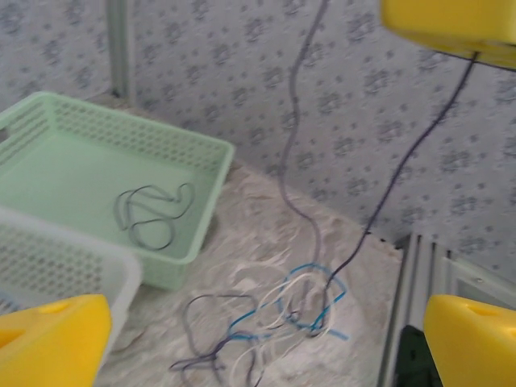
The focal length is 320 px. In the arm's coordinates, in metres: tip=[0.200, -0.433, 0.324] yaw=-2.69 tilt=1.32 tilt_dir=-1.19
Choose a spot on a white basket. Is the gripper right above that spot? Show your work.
White basket: at (51, 262)
Where the gripper would land: below the image
Gap right in the image ≈ -0.175 m
Gap up in the image ≈ 0.155 m
Image right, in the arm's axes = (cos(yaw), sin(yaw)) = (cos(-2.69), sin(-2.69)) = (-0.900, -0.436)
Image up, in the arm's axes = (-sin(yaw), cos(yaw)) = (0.436, -0.900)
Move = gap right × image right + gap up × image up = -0.175 × (-0.900, -0.436) + 0.155 × (0.436, -0.900) = (0.225, -0.063) m
Goal = tip + move = (0.200, -0.433) + (0.225, -0.063) = (0.425, -0.496) m
Length of the move = √(0.225² + (-0.063)²) = 0.234 m
Lined up (within 0.02 m)? 0.234 ≥ 0.02, so no
